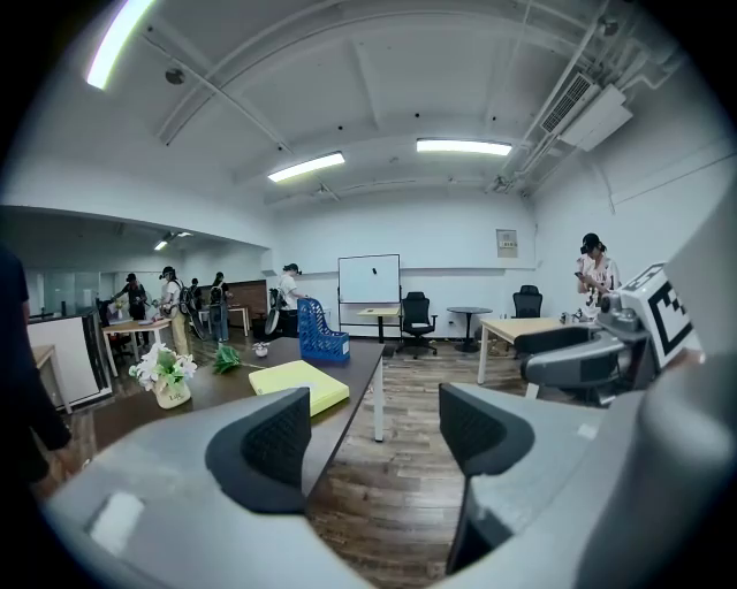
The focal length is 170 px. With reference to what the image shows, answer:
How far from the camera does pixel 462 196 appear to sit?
9.455ft

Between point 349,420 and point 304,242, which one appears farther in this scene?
point 304,242

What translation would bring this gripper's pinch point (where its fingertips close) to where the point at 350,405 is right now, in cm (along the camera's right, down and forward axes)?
(-8.2, 27.0, 37.5)

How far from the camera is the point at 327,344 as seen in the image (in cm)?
82.7

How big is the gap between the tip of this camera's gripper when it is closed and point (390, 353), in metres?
2.811

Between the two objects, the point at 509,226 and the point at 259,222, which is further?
the point at 259,222

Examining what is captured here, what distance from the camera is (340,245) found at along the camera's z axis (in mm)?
3432

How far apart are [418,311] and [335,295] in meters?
1.704

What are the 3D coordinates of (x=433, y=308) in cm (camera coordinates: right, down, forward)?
(113.0, 16.3, 324.0)

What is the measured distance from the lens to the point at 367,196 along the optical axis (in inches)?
127.41

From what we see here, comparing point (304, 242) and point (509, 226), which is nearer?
point (509, 226)

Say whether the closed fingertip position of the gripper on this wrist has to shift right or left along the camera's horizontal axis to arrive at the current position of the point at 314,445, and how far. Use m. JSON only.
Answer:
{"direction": "left", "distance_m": 0.146}

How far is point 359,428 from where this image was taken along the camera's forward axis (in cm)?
119.4

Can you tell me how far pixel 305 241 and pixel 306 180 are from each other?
127.3cm

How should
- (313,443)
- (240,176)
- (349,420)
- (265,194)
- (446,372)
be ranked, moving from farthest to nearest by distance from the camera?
(265,194) > (240,176) > (446,372) > (349,420) > (313,443)

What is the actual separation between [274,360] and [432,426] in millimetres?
1268

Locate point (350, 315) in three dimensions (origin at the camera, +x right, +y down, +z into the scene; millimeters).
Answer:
(-483, 311, 3463)

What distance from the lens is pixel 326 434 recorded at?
36.2 centimetres

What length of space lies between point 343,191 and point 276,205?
1.654 metres

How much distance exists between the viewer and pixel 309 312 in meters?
0.843

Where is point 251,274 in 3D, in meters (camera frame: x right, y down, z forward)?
(-3.219, -0.685, 3.974)

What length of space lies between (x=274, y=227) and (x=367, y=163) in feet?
8.509

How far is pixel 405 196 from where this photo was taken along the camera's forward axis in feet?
10.151

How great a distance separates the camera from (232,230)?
8.441ft

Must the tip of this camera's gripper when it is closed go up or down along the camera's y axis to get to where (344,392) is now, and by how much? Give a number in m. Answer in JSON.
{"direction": "down", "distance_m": 0.240}

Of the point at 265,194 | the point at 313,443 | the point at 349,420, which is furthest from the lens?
the point at 265,194

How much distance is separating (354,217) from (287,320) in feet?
7.711
